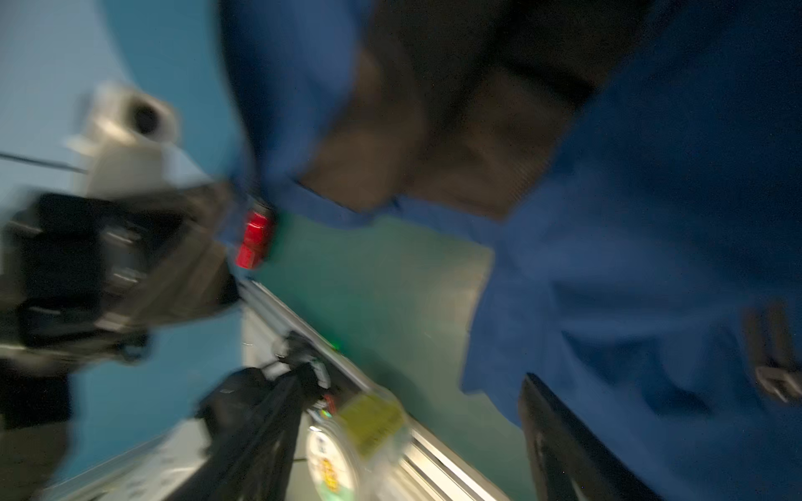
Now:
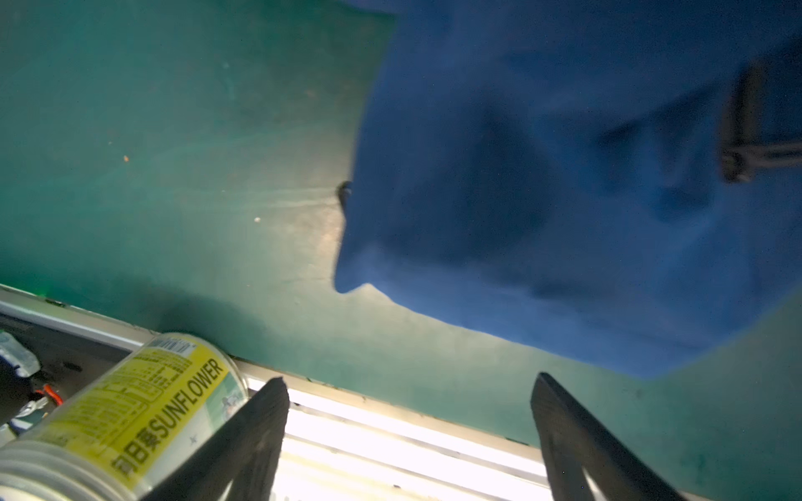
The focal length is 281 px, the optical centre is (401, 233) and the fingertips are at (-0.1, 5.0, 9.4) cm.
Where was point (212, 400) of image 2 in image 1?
[395, 434]
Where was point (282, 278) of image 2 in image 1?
[437, 374]
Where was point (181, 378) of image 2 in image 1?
[384, 415]
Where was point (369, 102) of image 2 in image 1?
[484, 290]
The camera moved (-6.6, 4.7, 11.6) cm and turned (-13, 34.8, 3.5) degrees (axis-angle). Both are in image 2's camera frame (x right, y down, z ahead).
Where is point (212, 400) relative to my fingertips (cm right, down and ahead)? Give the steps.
Match in image 1: (395, 434)
Lens distortion: small, but non-square pixels can throw off triangulation
Depth by eye ≈ 17.1 cm
Right of the camera ≈ -11.5 cm
Down from the camera ≈ 9.6 cm
From the fingertips = (right, down, depth) - fingertips = (-11.5, 9.6, 17.1) - (-0.1, 5.0, 9.4) = (-11.4, 4.6, 7.7) cm
Between the fingers? no
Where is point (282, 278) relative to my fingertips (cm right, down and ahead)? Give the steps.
Match in image 1: (437, 374)
Lens distortion: small, but non-square pixels can throw off triangulation
Depth by eye ≈ 16.8 cm
Right of the camera ≈ -7.2 cm
Down from the camera ≈ 2.5 cm
From the fingertips = (right, down, depth) - fingertips = (-7.2, 2.5, 16.8) - (-0.1, 5.0, 9.4) = (-7.1, -2.5, 7.4) cm
Between the fingers? no
